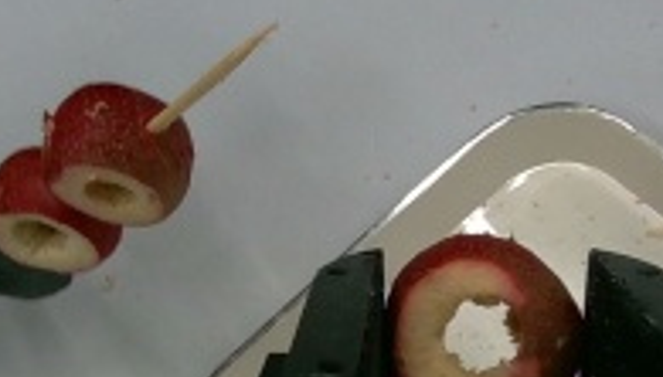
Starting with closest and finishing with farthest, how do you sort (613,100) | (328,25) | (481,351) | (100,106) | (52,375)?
(481,351), (100,106), (613,100), (52,375), (328,25)

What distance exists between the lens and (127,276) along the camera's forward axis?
0.250m

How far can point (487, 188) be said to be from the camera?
0.688 ft

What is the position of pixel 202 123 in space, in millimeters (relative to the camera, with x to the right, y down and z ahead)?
(-44, -22, 271)

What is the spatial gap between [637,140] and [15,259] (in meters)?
0.156

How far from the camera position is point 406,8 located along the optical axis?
0.858 feet

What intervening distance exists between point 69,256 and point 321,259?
7.3 centimetres

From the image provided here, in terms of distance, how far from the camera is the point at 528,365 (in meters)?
0.080

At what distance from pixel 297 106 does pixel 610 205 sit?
0.112 meters

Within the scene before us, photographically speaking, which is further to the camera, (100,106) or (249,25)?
(249,25)

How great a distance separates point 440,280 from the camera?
8.4 centimetres

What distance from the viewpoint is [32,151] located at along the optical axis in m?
0.174

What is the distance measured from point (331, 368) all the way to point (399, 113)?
17.4 centimetres

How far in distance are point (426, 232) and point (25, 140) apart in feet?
0.573

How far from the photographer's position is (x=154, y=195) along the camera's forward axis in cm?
15.8

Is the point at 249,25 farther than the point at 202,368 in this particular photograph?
Yes

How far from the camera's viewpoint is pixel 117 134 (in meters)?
0.151

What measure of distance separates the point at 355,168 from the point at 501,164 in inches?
1.96

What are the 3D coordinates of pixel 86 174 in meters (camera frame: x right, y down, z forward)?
(-0.048, -0.002, 0.154)

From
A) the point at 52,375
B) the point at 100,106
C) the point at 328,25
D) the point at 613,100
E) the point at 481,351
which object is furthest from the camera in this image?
the point at 328,25

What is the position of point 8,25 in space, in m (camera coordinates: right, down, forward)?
(-0.137, -0.069, 0.344)

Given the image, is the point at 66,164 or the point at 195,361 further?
the point at 195,361

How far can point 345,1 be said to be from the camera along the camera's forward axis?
274 mm
